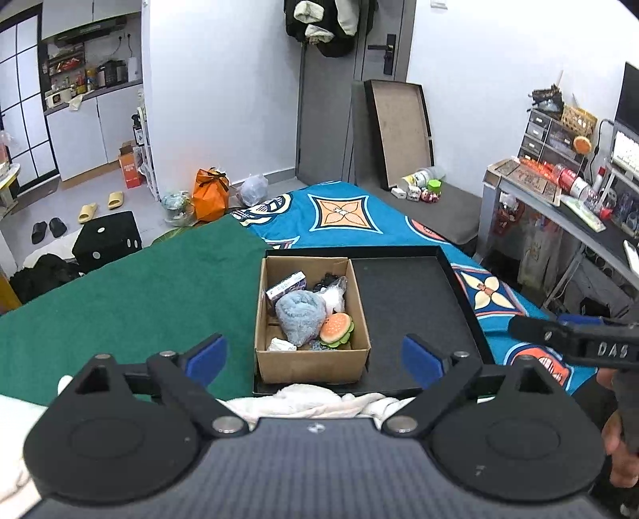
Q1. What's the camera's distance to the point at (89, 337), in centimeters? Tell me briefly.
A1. That's 45.5 cm.

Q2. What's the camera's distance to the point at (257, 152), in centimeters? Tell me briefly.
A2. That's 174.2 cm.

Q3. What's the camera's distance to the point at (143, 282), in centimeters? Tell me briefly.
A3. That's 57.8 cm.

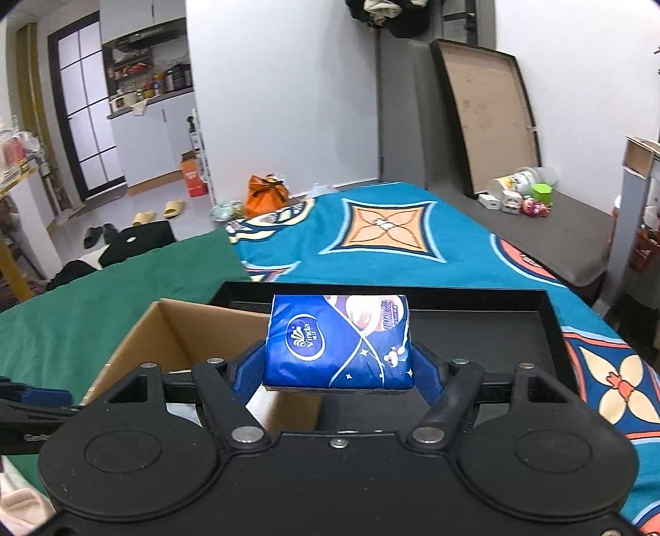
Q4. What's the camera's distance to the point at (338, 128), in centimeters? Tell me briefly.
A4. That's 147.1 cm.

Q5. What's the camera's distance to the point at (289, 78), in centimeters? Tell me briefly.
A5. That's 123.8 cm.

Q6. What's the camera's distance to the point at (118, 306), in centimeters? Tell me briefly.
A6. That's 40.5 cm.

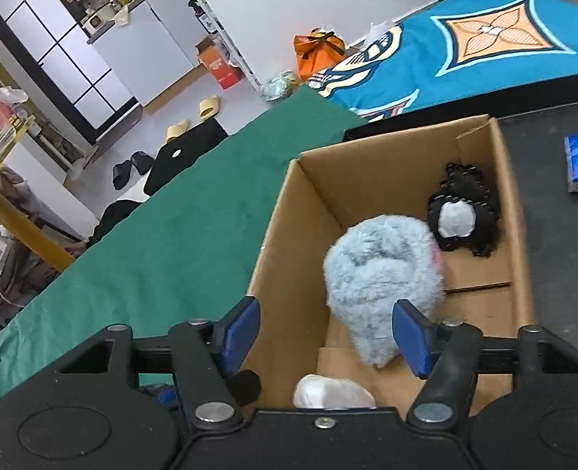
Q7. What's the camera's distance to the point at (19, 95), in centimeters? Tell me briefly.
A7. That's 82.6 cm.

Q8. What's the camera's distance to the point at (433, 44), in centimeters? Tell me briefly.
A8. That's 45.4 cm.

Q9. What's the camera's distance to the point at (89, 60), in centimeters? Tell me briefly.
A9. That's 247.4 cm.

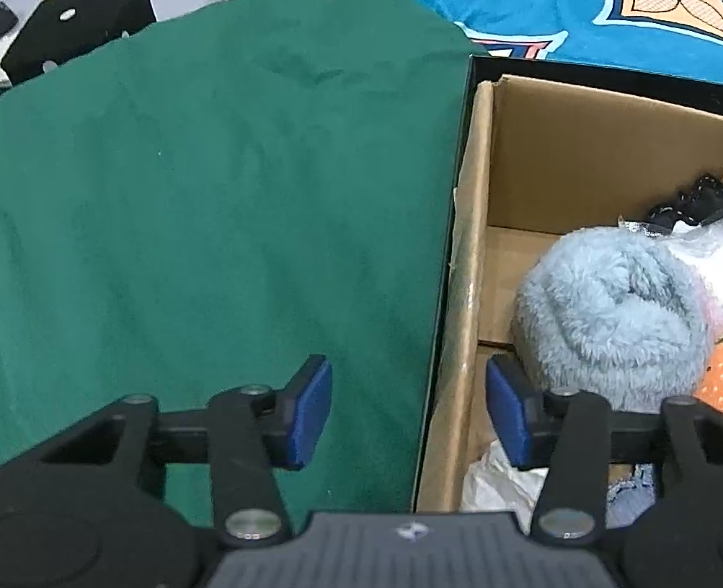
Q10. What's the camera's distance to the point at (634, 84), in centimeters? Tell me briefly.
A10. That's 30.3 cm.

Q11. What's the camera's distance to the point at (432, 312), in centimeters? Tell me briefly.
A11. That's 26.7 cm.

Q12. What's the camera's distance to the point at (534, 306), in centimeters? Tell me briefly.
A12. That's 18.8 cm.

